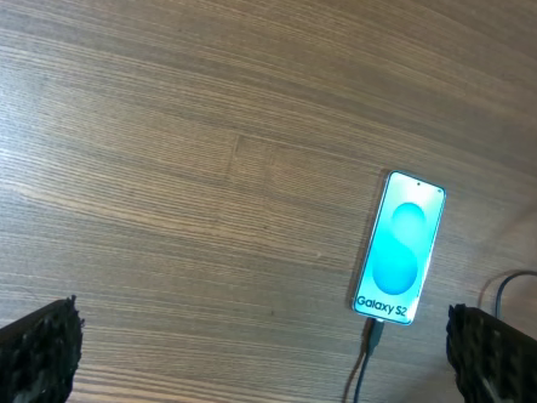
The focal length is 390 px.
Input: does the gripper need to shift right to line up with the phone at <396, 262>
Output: yes
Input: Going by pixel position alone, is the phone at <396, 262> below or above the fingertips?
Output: above
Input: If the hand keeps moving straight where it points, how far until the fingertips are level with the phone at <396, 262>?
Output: around 25.0 centimetres
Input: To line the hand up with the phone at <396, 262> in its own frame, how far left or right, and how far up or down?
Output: right 12.5 centimetres and down 17.1 centimetres
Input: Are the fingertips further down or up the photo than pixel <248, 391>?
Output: up
